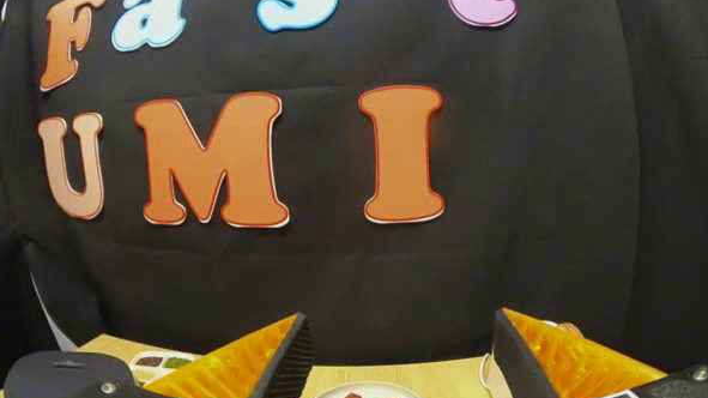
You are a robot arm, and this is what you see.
Input: the depth at the surface at x=566, y=187? Roughly is fine.
Output: 28 in
Input: Given 67 in, is the surface at x=437, y=143 nearer the camera than that? Return a boolean.
Output: True
Input: If I'm looking through this camera, how far away is the surface at x=377, y=327? Roughly is fine.
Output: 32 in
Input: camera to the surface at x=473, y=82 distance pls
Roughly is fine.
Output: 28 in
Input: Nearer to camera: the surface at x=521, y=326, or the surface at x=298, y=79?
Output: The surface at x=521, y=326
Input: Between the surface at x=566, y=187 and the surface at x=298, y=79, how far is it? Roughly is fine.
Output: 24 in
Input: Depth of the surface at x=558, y=124 from the viewer? Roughly is fine.
Output: 28 in
